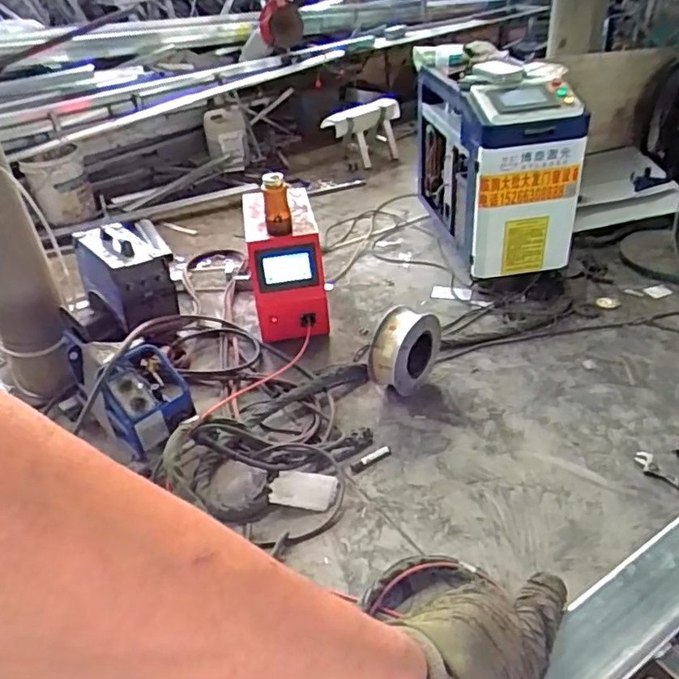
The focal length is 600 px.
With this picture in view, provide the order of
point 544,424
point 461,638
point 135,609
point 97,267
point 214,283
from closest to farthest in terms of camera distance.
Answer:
point 135,609 → point 461,638 → point 544,424 → point 97,267 → point 214,283

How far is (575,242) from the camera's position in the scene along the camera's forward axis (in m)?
2.461

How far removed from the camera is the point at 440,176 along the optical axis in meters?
2.517

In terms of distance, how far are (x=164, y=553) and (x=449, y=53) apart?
256.9cm

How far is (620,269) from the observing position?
2292 millimetres

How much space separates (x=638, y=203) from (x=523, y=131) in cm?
87.5

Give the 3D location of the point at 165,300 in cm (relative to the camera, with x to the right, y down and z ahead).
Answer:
(-62.7, -14.2, 214.8)

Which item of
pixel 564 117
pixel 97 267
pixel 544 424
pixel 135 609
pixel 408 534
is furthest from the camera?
pixel 97 267

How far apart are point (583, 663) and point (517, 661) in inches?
2.46

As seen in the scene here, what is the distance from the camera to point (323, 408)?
184.0cm

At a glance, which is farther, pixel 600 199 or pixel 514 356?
pixel 600 199

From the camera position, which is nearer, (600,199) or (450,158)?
(450,158)

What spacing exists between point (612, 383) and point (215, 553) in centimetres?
177.9

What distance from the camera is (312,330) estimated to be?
2.143 m

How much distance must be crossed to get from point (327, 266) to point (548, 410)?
4.094 ft

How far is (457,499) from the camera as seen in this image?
1.504 metres

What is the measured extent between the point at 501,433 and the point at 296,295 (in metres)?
0.845

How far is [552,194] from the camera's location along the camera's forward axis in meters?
2.057

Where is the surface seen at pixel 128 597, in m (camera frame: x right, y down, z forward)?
(-0.075, 0.092, 0.211)

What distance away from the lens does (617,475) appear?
1498mm

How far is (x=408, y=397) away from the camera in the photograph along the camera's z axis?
1.820m

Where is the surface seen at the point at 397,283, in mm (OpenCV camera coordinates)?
(233, -223, 2394)

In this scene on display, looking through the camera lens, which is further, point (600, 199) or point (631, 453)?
point (600, 199)
